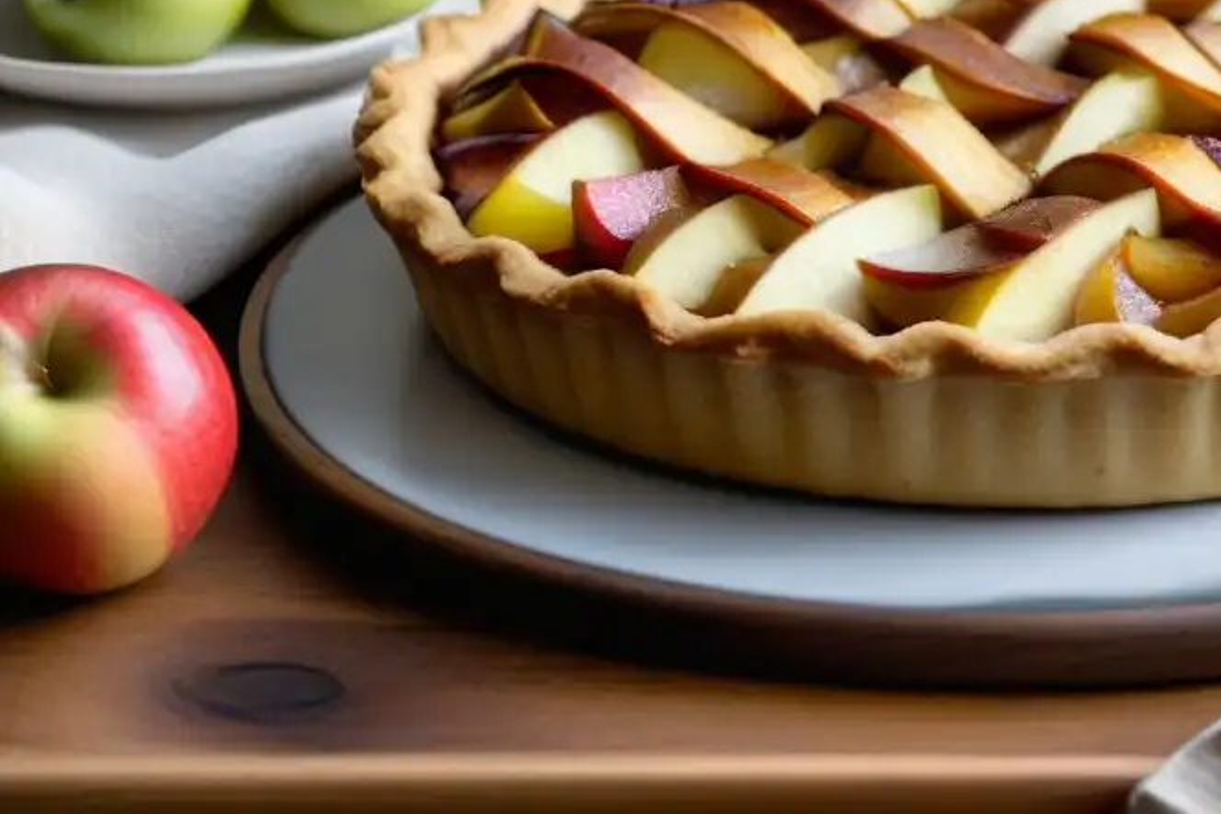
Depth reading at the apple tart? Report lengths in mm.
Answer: Looks like 938 mm.
